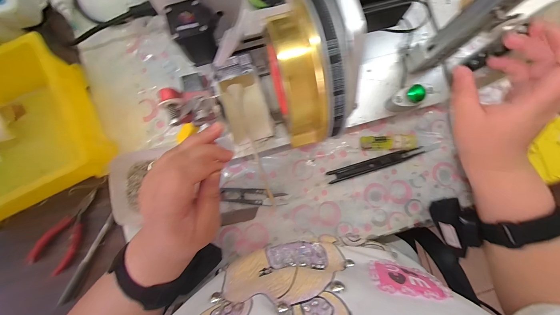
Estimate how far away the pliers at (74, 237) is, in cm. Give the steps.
Edge pixels: (97, 188), (28, 262)
Actual span across the view ≈ 13.8 cm
Span in pixels = √((97 - 28)² + (262 - 188)²) = 101 px
Focal length ≈ 240 px
Distance from the camera = focal length · actual span / span in pixels = 240 · 13.8 / 101 = 32.8 cm
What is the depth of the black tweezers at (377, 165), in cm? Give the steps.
Edge pixels: (329, 181), (427, 151)
Actual span across the view ≈ 14.9 cm
Span in pixels = √((427 - 329)² + (181 - 151)²) = 102 px
Distance from the camera = focal length · actual span / span in pixels = 240 · 14.9 / 102 = 35.1 cm
